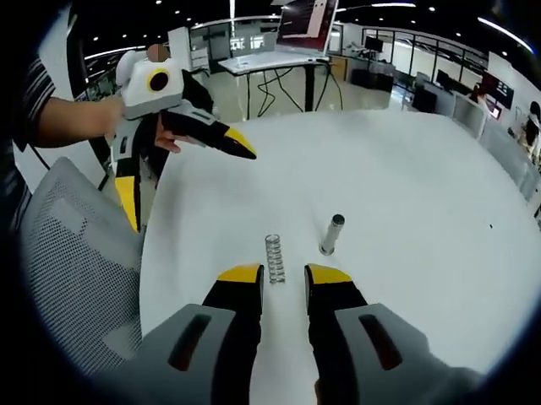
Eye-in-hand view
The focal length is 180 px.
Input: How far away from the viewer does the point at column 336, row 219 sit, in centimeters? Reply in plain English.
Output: Depth: 15.1 cm.
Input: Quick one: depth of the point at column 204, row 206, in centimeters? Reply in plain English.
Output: It's about 24.1 cm away.
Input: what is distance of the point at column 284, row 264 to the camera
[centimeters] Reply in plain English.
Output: It's 18.1 cm away.
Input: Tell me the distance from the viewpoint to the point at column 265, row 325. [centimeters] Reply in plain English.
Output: Approximately 13.4 cm.
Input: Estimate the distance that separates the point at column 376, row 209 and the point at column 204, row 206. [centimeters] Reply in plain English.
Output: About 24.9 cm apart.
